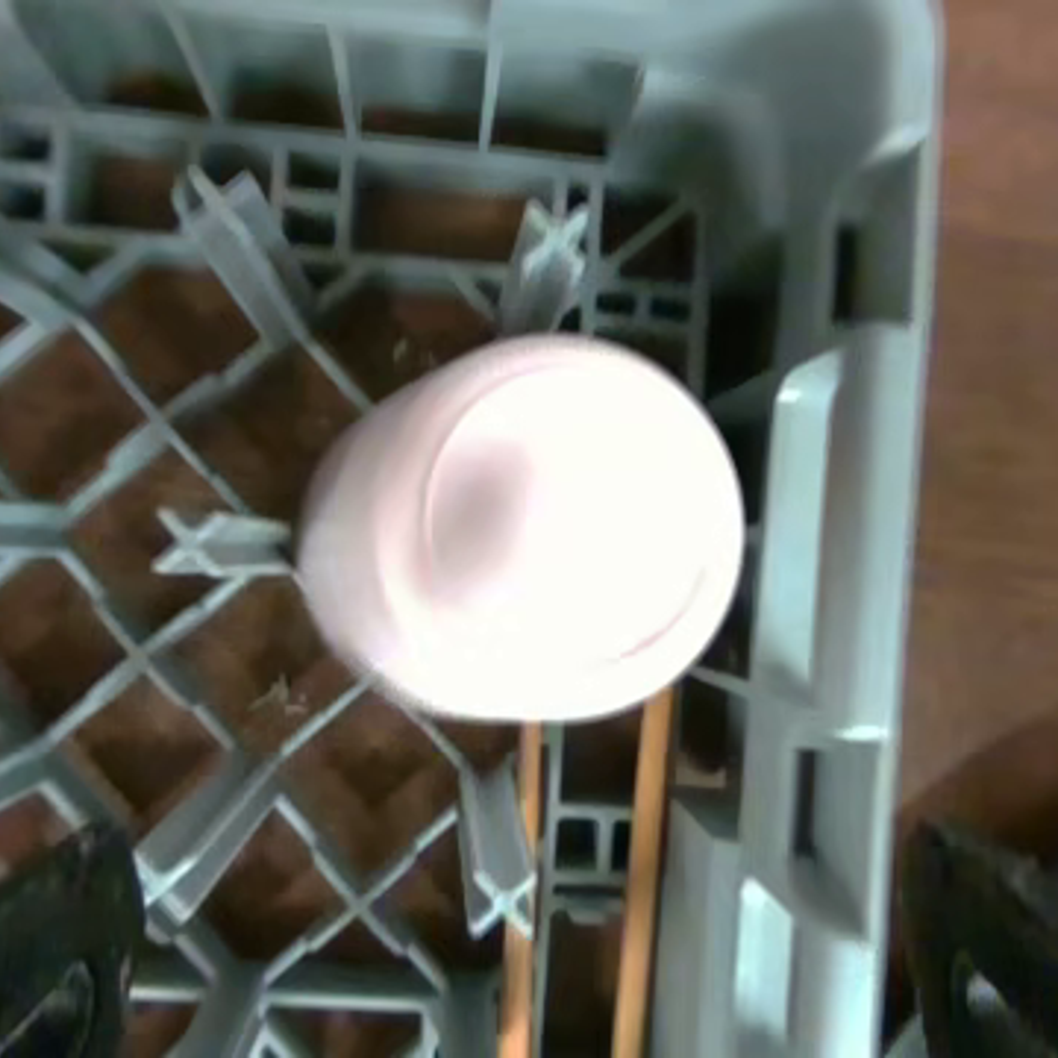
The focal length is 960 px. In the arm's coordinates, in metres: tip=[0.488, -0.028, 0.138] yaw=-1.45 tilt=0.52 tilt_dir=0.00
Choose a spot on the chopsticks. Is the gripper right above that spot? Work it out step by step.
Chopsticks: pixel (642, 889)
Spot straight below the gripper: (481, 699)
Offset right in the image ≈ 0.037 m
Offset up in the image ≈ -0.042 m
Image right, in the arm's axes = (cos(yaw), sin(yaw)) = (cos(-1.45), sin(-1.45)) = (0.121, -0.993)
Image up, in the arm's axes = (-sin(yaw), cos(yaw)) = (0.993, 0.121)
Move = offset right * image right + offset up * image up = 0.037 * (0.121, -0.993) + (-0.042) * (0.993, 0.121) = (-0.037, -0.042) m
Target = tip + move = (0.488, -0.028) + (-0.037, -0.042) = (0.451, -0.070) m
Length of the move = sqrt((-0.037)^2 + (-0.042)^2) = 0.056 m
Lined up (within 0.02 m)? 0.056 >= 0.02, so no
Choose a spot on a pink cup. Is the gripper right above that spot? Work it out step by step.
Pink cup: pixel (527, 530)
Spot straight below the gripper: (481, 699)
Offset right in the image ≈ 0.003 m
Offset up in the image ≈ 0.036 m
Image right, in the arm's axes = (cos(yaw), sin(yaw)) = (cos(-1.45), sin(-1.45)) = (0.121, -0.993)
Image up, in the arm's axes = (-sin(yaw), cos(yaw)) = (0.993, 0.121)
Move = offset right * image right + offset up * image up = 0.003 * (0.121, -0.993) + 0.036 * (0.993, 0.121) = (0.036, 0.001) m
Target = tip + move = (0.488, -0.028) + (0.036, 0.001) = (0.524, -0.027) m
Length of the move = sqrt(0.036^2 + 0.001^2) = 0.036 m
Lined up (within 0.02 m)? 0.036 >= 0.02, so no
